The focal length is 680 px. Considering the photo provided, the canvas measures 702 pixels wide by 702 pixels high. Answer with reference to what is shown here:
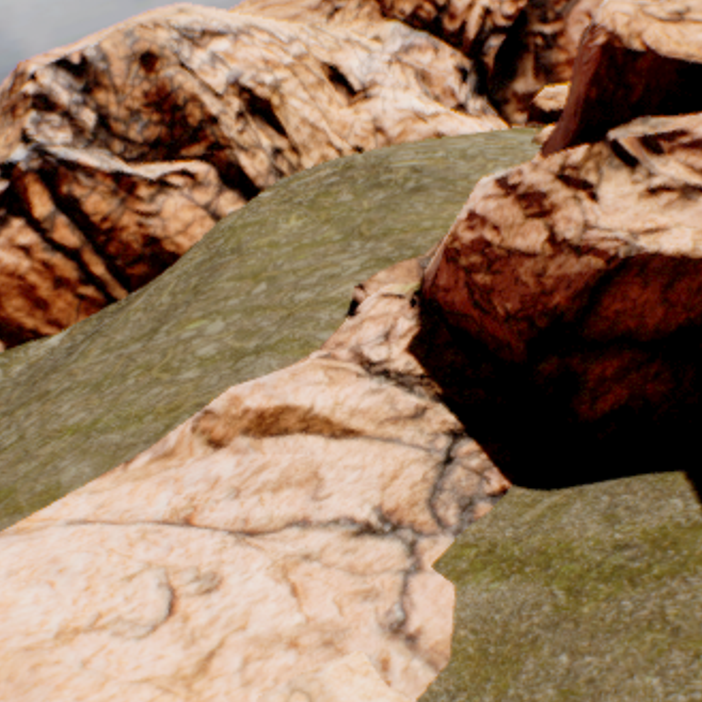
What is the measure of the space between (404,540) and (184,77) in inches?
1364

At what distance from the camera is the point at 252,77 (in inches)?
1581

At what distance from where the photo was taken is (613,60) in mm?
12640

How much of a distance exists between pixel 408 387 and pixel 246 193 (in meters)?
28.1

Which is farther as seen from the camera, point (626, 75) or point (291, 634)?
point (626, 75)

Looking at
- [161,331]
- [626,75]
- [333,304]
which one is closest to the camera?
[626,75]

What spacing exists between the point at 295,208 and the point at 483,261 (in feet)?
71.1

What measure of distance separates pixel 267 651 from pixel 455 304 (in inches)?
281

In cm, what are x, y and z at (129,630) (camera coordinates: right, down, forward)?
(-294, 369, 860)

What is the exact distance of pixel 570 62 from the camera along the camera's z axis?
54.2 metres

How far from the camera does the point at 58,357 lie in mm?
31088

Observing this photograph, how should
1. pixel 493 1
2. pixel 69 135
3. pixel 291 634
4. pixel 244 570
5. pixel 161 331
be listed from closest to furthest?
pixel 291 634 < pixel 244 570 < pixel 161 331 < pixel 69 135 < pixel 493 1

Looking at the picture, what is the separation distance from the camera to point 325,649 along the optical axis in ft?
27.1

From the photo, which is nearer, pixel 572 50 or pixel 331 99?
pixel 331 99

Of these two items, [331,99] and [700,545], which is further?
[331,99]

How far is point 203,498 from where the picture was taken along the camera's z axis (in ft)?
37.1

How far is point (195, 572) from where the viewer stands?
379 inches

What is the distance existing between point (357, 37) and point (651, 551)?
1960 inches

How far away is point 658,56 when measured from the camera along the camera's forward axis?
12.5 m

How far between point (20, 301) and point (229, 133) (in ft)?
47.4

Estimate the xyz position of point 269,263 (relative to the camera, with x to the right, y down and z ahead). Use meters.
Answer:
(-3.17, -3.25, 26.18)

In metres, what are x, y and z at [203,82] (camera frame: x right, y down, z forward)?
(-8.23, -14.65, 38.45)

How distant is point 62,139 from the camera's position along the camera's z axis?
119 feet
